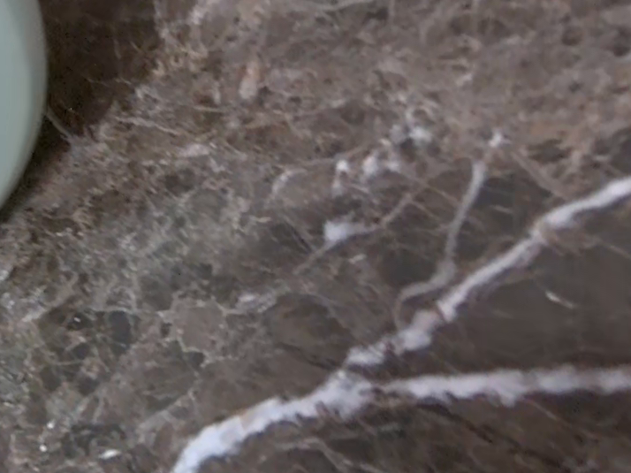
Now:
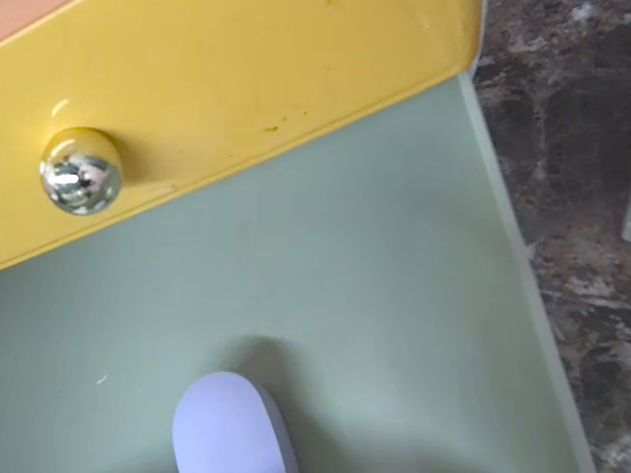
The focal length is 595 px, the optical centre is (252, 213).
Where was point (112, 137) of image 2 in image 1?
out of view
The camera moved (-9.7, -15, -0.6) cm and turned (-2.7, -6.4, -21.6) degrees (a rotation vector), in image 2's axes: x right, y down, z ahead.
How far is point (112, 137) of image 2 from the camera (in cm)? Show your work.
Same point in image 1: out of view, so can't triangulate
Depth by eye ≈ 16.7 cm
